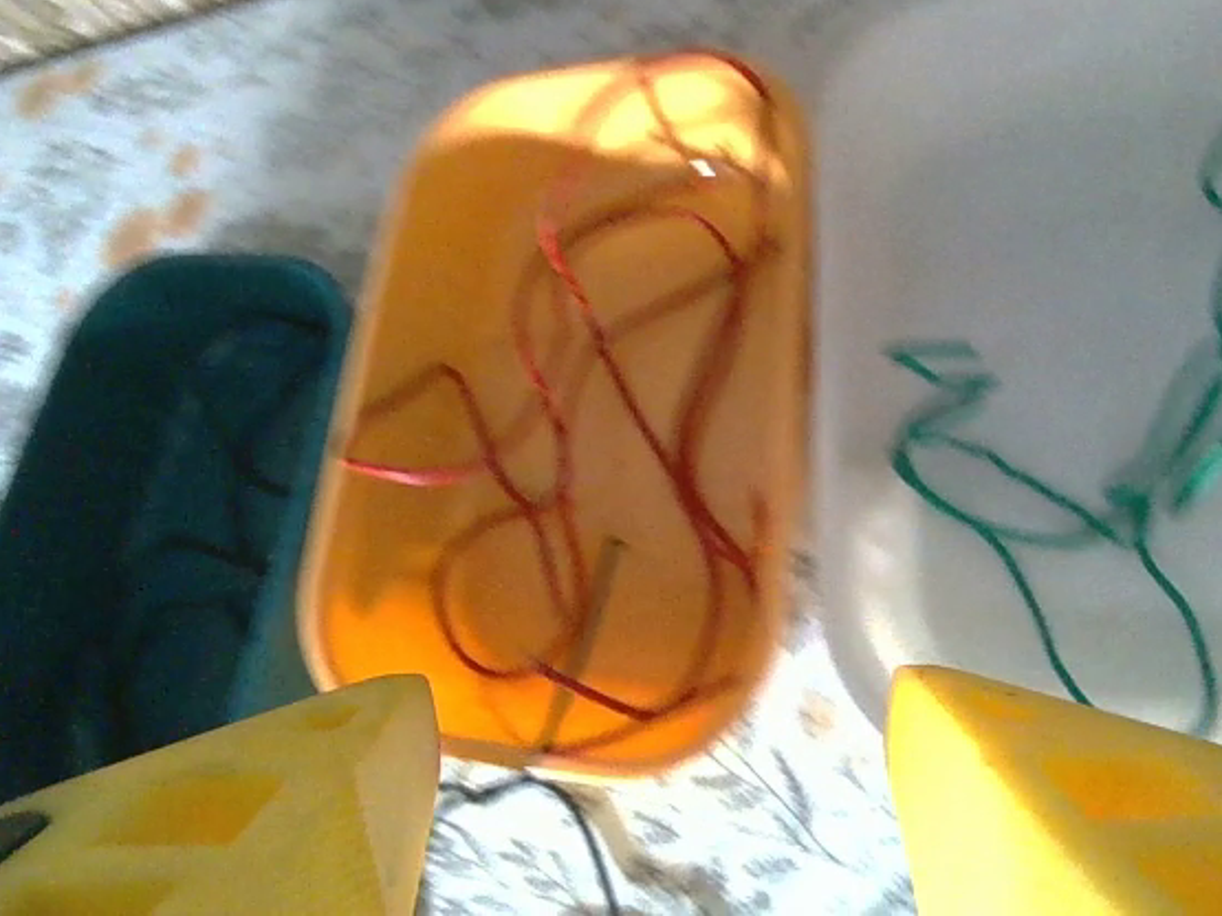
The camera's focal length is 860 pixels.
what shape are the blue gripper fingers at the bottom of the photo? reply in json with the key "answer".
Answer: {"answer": "the gripper fingers are yellow, not blue, and they're wedge-shaped"}
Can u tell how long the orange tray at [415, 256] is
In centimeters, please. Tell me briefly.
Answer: Roughly 24.2 cm at its longest.
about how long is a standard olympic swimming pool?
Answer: an olympic swimming pool is 50 metres long.
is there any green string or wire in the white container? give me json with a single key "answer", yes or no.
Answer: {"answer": "yes"}
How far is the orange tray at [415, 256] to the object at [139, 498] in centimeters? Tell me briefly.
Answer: ~19.6 cm
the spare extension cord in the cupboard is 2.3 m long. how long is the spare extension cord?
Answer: 2.3 m
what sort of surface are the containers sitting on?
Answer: a pale patterned cloth or covering
